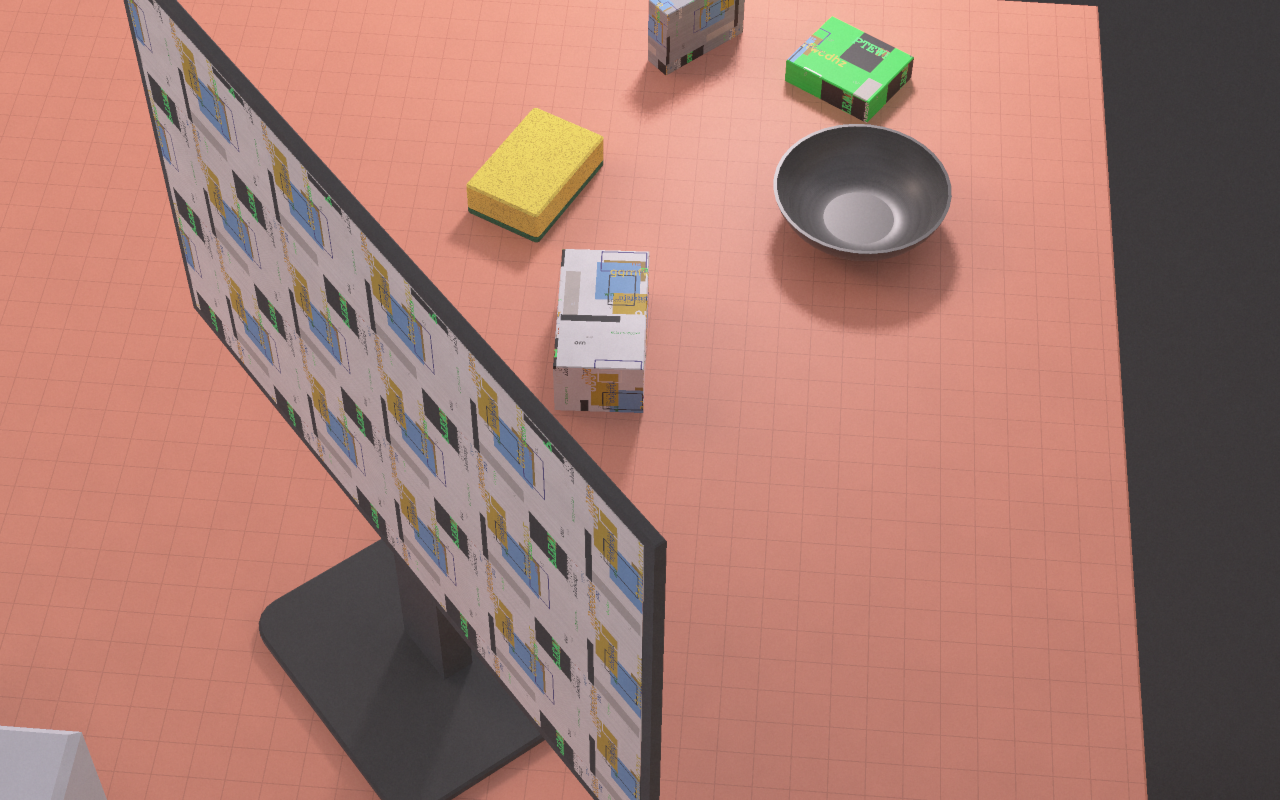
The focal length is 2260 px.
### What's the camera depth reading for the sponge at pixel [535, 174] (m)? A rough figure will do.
2.0

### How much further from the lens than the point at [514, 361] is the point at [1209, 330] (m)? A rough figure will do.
1.1

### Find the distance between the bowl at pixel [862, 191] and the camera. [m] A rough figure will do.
2.0

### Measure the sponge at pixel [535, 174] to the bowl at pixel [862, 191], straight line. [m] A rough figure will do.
0.3

